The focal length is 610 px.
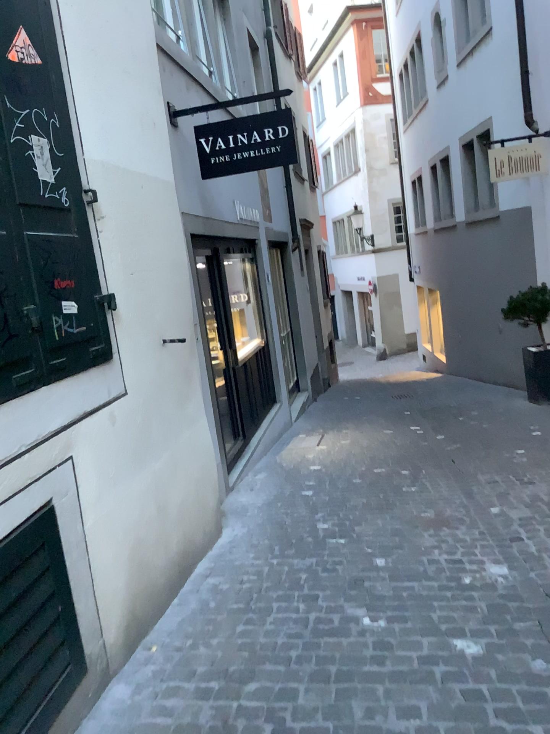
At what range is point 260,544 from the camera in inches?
144

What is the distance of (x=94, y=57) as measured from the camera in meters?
2.61

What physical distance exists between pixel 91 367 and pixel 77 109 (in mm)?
1030

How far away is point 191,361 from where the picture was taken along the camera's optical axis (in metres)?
3.47

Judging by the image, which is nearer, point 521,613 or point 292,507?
point 521,613

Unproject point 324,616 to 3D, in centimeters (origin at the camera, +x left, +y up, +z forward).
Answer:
(-22, -112, 266)

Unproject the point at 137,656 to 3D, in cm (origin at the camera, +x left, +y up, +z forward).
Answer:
(54, -118, 243)

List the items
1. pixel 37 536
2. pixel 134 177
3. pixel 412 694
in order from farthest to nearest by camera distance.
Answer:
pixel 134 177 > pixel 412 694 > pixel 37 536

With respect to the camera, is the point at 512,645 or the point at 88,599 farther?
the point at 512,645

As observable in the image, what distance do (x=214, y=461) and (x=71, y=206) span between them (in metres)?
2.08

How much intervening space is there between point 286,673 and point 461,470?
118 inches

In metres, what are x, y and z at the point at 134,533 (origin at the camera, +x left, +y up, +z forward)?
(0.59, -0.74, 2.58)

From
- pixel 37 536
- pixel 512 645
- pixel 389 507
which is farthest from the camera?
pixel 389 507

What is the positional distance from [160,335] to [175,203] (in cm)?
84

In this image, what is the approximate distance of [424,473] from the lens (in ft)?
16.0

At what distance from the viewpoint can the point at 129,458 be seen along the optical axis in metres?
2.59

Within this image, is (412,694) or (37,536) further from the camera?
(412,694)

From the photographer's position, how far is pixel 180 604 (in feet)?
9.41

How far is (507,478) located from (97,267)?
11.3 feet

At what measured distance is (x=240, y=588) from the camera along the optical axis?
9.94 feet

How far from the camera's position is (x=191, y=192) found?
15.9 feet

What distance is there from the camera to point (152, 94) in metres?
3.25

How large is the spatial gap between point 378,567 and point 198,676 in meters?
1.21
